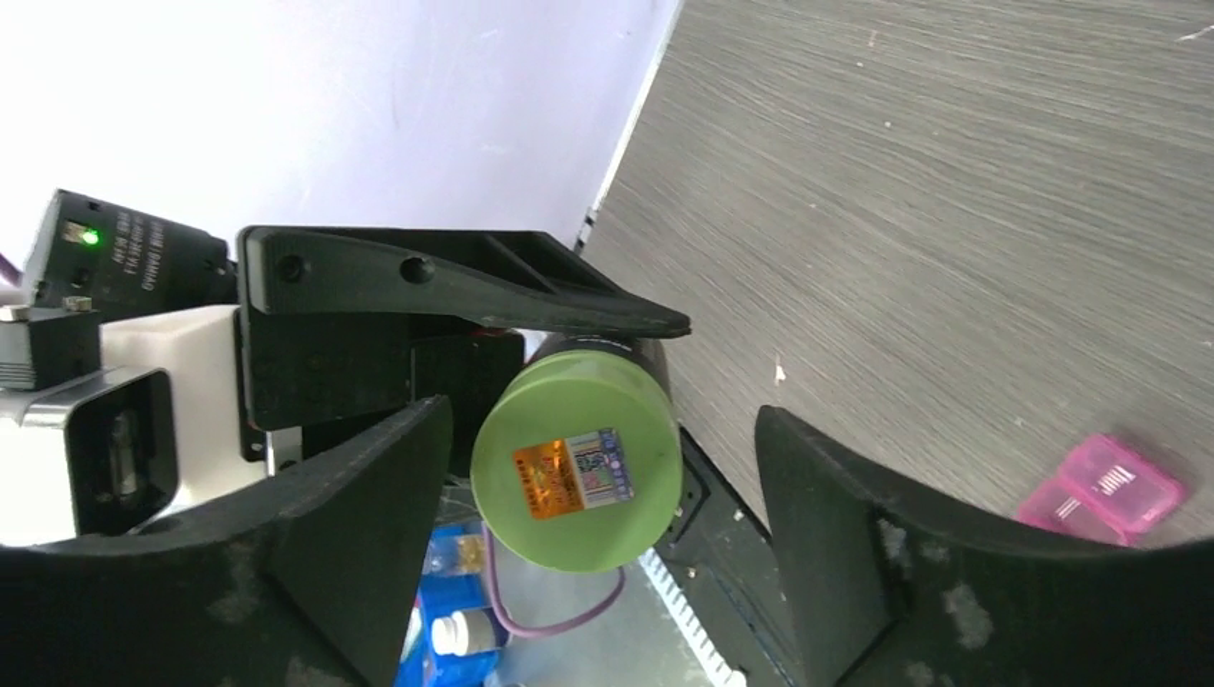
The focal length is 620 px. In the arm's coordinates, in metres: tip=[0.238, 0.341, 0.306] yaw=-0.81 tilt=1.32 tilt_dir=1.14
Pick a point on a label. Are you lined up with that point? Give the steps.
Label: at (570, 468)
Going straight down, the gripper lands at: (597, 415)
Error right in the image ~ 0.000 m
Error up in the image ~ -0.013 m
Image right, in the arm's axes = (cos(yaw), sin(yaw)) = (cos(-0.81), sin(-0.81)) = (0.689, -0.724)
Image up, in the arm's axes = (-sin(yaw), cos(yaw)) = (0.724, 0.689)
Move = error right * image right + error up * image up = 0.000 * (0.689, -0.724) + (-0.013) * (0.724, 0.689) = (-0.009, -0.009) m
Goal = tip + move = (0.238, 0.341) + (-0.009, -0.009) = (0.229, 0.332) m
Length of the move = sqrt((-0.009)**2 + (-0.009)**2) = 0.013 m
Lined up (within 0.02 m)? 0.013 < 0.02, so yes
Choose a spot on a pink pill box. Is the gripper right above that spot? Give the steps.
Pink pill box: at (1110, 494)
Going straight down, the gripper lands at: (597, 415)
Error right in the image ~ 0.019 m
Error up in the image ~ -0.018 m
Image right, in the arm's axes = (cos(yaw), sin(yaw)) = (cos(-0.81), sin(-0.81)) = (0.689, -0.724)
Image up, in the arm's axes = (-sin(yaw), cos(yaw)) = (0.724, 0.689)
Move = error right * image right + error up * image up = 0.019 * (0.689, -0.724) + (-0.018) * (0.724, 0.689) = (0.000, -0.026) m
Goal = tip + move = (0.238, 0.341) + (0.000, -0.026) = (0.238, 0.315) m
Length of the move = sqrt(0.000**2 + (-0.026)**2) = 0.026 m
Lined up (within 0.02 m)? 0.026 >= 0.02, so no
